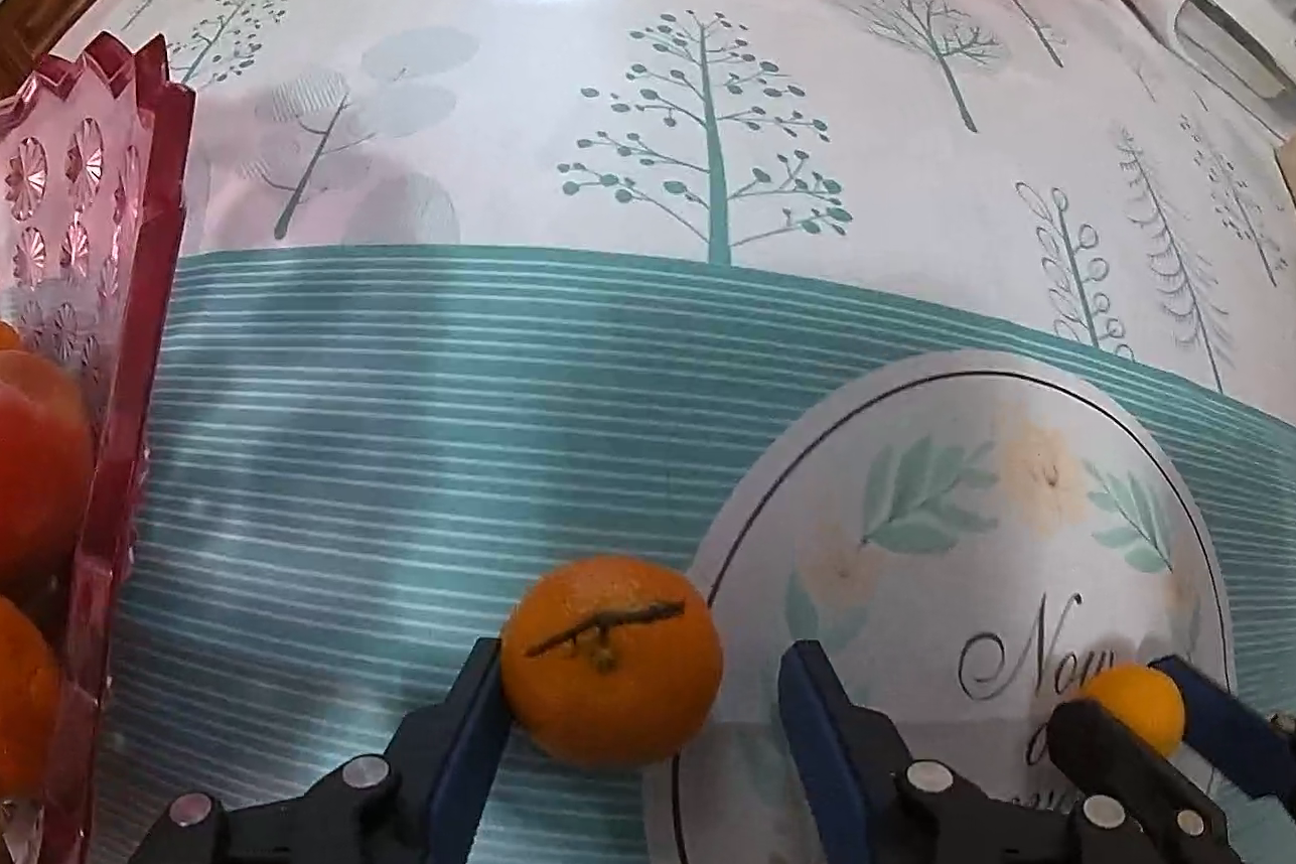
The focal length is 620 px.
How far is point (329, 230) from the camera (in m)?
0.149
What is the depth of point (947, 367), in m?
0.149
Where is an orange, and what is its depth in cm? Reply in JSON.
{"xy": [611, 645], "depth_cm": 9.7}
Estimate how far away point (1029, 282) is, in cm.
15.9
